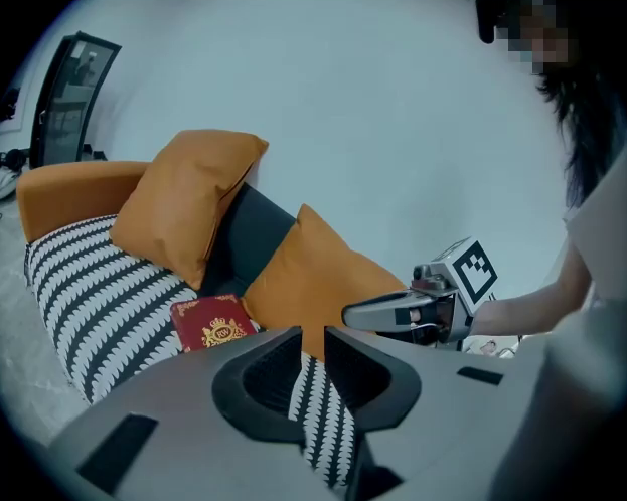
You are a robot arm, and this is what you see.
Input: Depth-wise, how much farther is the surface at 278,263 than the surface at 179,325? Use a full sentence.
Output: Along the optical axis, the surface at 278,263 lies beyond the surface at 179,325 by 16.9 cm.
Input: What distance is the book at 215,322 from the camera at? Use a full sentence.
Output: The book at 215,322 has a depth from the camera of 30.3 cm.
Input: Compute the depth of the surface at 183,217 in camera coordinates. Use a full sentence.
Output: Relative to the camera, the surface at 183,217 sits at a depth of 29.2 cm.
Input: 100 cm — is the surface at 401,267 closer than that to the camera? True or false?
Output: true
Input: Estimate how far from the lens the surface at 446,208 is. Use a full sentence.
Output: Looking through the camera, the surface at 446,208 is about 46.8 cm away.
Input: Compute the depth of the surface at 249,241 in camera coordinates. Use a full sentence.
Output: From the viewpoint of this photo, the surface at 249,241 is 50.7 cm away.
